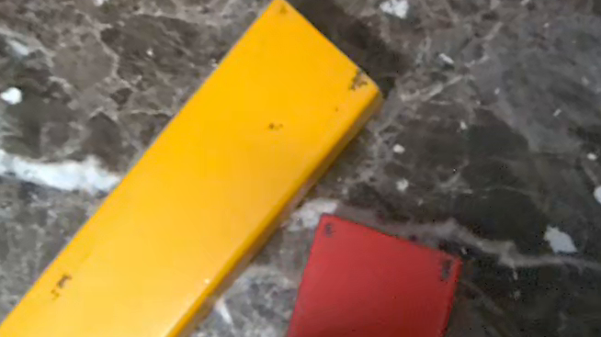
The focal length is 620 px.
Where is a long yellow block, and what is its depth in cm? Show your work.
Position in the image: (284, 103)
Endpoints: (127, 174), (236, 266)
Size in pixels = sqrt((236 - 127)**2 + (266 - 174)**2) = 143 px
Real size ~ 2.9 cm
Depth = focal length * real size / size in pixels = 620 * 2.9 / 143 = 12.6 cm
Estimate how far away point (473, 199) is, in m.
0.135
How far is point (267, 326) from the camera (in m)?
0.137
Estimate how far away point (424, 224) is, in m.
0.136
